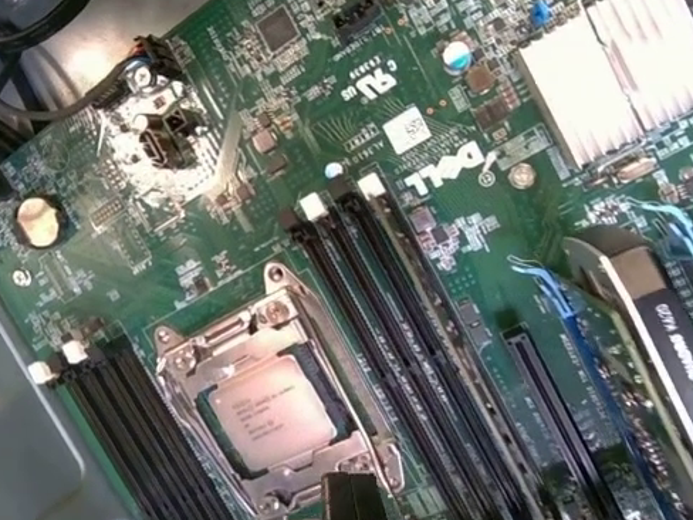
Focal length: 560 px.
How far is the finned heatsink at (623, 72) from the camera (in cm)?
16.9
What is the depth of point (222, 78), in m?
0.20
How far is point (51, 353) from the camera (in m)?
0.25
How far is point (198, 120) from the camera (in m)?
0.21
